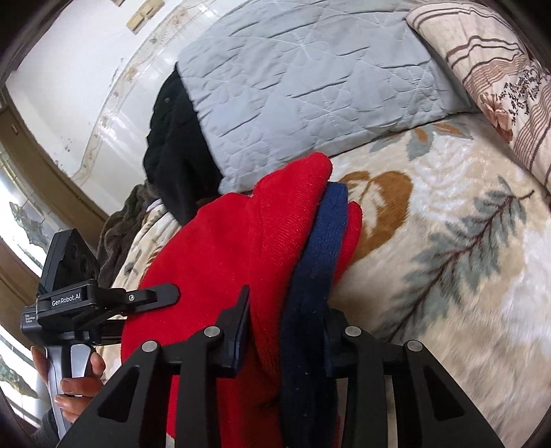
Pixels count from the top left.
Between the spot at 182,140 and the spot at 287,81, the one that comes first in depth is the spot at 287,81.
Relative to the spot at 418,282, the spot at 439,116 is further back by 66 millimetres.
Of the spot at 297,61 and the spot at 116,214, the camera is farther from the spot at 116,214.
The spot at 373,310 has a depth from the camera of 140 millimetres.
